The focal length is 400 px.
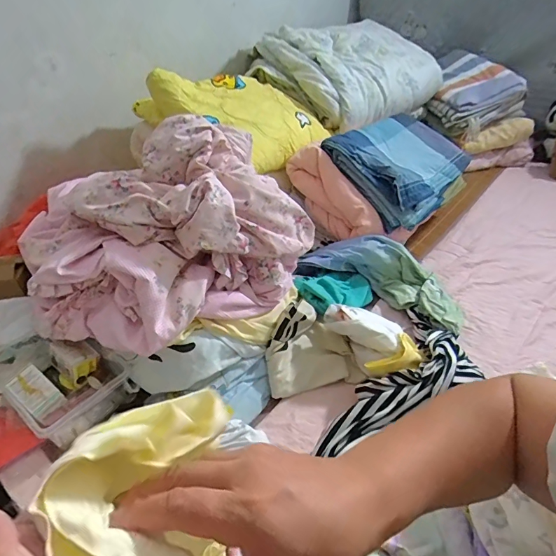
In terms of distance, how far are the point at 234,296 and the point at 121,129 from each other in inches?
25.93

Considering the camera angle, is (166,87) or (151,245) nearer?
(151,245)

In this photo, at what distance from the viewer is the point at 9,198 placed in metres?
0.951

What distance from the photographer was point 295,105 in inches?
43.36

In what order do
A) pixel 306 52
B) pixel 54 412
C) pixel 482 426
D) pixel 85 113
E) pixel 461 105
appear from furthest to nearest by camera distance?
pixel 461 105 > pixel 306 52 > pixel 85 113 > pixel 54 412 > pixel 482 426

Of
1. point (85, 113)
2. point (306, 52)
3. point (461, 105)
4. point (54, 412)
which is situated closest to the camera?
point (54, 412)

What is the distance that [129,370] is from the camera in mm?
690

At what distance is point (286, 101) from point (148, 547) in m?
1.088

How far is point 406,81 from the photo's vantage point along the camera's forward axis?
4.022ft

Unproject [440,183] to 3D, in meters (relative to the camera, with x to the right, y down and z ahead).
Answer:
(0.412, -0.241, 1.011)

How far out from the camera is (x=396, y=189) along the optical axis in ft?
2.989

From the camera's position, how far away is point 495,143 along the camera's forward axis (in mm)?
1407

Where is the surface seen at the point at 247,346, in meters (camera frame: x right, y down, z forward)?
(-0.054, 0.122, 0.704)

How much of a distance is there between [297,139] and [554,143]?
1.048 meters

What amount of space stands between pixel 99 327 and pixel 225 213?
0.906ft

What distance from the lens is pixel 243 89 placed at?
105.0 cm

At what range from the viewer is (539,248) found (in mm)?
1099

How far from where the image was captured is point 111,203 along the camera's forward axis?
66.5cm

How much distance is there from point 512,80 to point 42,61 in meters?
1.462

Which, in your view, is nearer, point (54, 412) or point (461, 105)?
point (54, 412)

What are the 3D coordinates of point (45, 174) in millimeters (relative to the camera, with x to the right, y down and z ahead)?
(-583, -259, 999)

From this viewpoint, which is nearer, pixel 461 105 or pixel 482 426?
pixel 482 426

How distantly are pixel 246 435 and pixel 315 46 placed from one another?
110.4 centimetres
